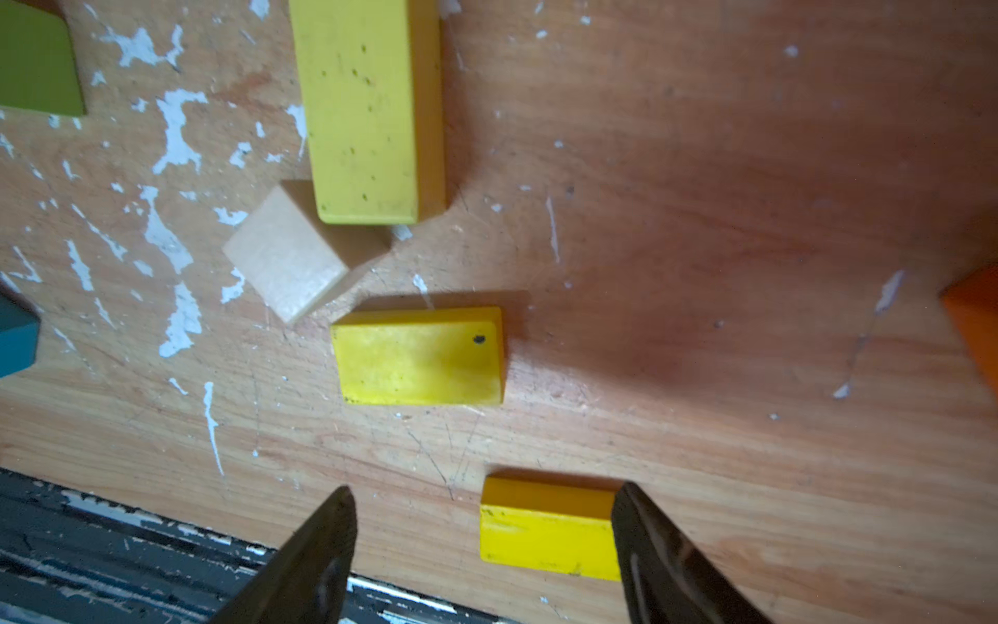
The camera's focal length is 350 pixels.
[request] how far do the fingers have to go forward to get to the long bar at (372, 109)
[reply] Around 4 cm.
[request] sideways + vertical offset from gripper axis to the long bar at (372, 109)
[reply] 3 cm to the left and 9 cm up.
